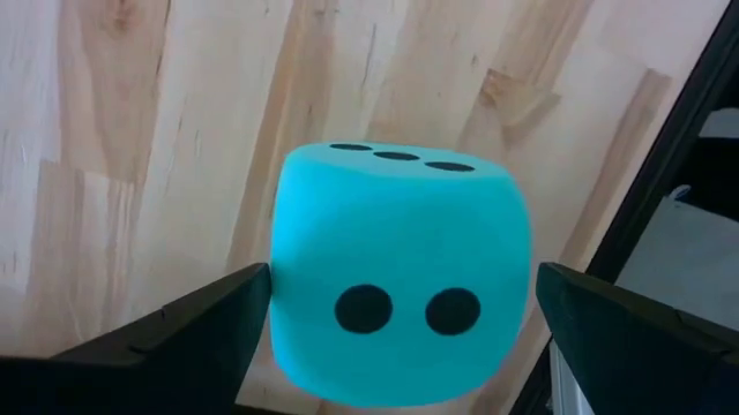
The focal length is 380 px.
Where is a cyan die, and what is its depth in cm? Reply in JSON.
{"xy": [401, 234], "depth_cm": 10.2}
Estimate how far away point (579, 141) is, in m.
0.180
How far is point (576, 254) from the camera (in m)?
0.199
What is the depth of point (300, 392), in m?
0.208
